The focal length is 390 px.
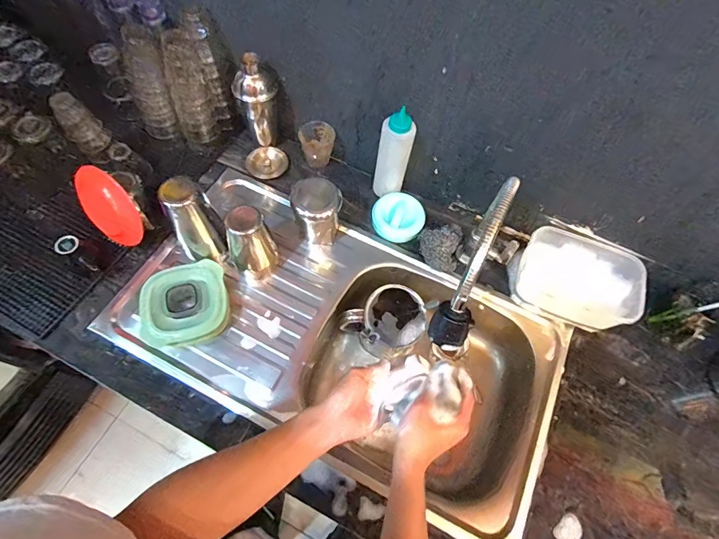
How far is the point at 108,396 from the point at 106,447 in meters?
0.17

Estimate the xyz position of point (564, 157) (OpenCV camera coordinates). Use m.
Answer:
(0.327, -0.179, 0.623)

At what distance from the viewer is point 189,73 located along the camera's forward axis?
68.9 cm

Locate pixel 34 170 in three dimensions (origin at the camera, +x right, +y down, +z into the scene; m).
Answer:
(-0.615, -0.188, 0.738)

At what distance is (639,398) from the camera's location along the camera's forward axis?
2.196ft

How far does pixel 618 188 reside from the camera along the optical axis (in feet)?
2.06

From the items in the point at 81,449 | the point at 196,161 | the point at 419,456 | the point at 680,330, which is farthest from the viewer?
the point at 81,449

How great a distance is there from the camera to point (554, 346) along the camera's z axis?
0.69 m

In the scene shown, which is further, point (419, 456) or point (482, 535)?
point (482, 535)

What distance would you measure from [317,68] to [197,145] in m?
0.31

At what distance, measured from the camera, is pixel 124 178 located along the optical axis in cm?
68.8

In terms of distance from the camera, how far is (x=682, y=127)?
514 millimetres

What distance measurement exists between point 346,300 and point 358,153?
0.31 metres

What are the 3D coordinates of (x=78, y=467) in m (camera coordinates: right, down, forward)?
(-0.944, 0.664, 1.308)

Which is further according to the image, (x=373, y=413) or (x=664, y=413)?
(x=664, y=413)

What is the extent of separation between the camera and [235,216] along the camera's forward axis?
60.0 centimetres

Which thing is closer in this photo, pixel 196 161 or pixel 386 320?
pixel 386 320

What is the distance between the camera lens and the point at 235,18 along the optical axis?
2.342 feet

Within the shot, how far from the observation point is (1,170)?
69.3cm

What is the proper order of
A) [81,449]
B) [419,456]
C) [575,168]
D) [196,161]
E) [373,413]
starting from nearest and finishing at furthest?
[419,456] → [373,413] → [575,168] → [196,161] → [81,449]

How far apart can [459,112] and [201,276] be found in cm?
51.4

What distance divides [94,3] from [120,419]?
1.27 metres

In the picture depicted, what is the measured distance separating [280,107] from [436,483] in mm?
753
